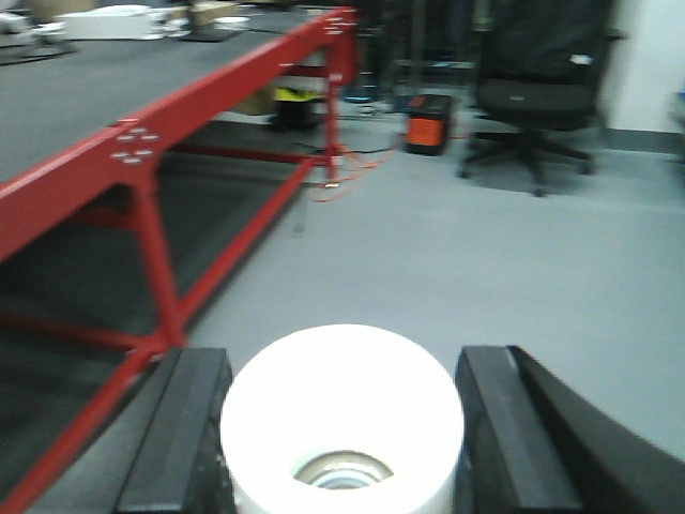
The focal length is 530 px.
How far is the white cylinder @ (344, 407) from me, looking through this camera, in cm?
In camera coordinates, the white cylinder @ (344, 407) has a depth of 11 cm.
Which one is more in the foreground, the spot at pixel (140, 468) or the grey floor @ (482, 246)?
In this photo, of the spot at pixel (140, 468) and the grey floor @ (482, 246), the one closer to the camera is the spot at pixel (140, 468).
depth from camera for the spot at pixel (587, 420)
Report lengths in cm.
The estimated depth of the spot at pixel (587, 420) from the camera is 8 cm.
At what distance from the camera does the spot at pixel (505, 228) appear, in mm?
Seen from the camera, the spot at pixel (505, 228) lies at a depth of 2213 mm.
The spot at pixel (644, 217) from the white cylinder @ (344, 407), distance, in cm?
The Euclidean distance from the spot at pixel (644, 217) to the white cylinder @ (344, 407) measures 250 cm.
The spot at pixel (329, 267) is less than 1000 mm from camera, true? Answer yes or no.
No
